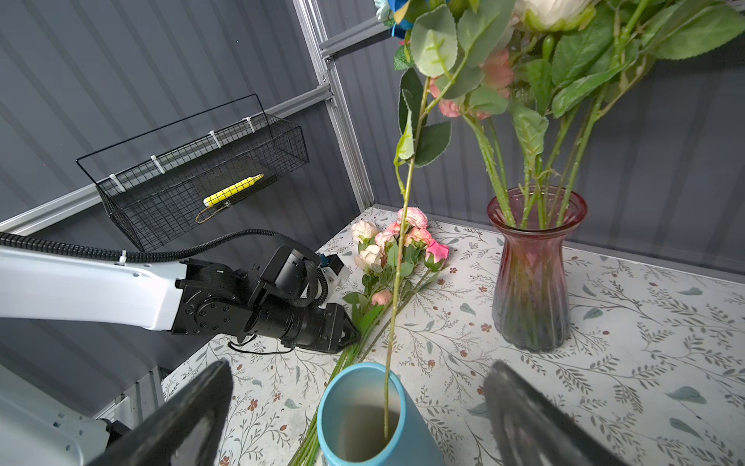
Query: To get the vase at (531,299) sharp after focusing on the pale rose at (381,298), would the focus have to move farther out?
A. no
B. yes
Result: A
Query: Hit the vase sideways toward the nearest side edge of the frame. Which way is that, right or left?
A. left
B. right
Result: B
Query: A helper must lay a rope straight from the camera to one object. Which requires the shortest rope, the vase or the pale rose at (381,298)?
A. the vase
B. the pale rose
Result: A
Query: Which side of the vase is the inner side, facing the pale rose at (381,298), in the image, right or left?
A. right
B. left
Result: B
